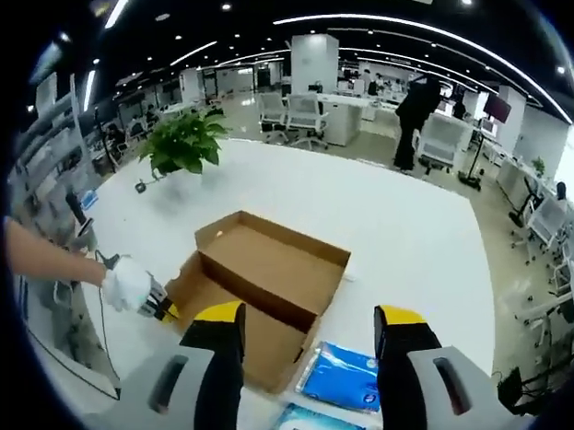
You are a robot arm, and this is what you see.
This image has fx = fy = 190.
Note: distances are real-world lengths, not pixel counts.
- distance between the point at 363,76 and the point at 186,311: 6.015m
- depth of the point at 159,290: 0.292m
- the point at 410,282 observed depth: 0.387m
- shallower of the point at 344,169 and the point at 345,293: the point at 345,293
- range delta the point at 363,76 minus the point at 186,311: 3.760m
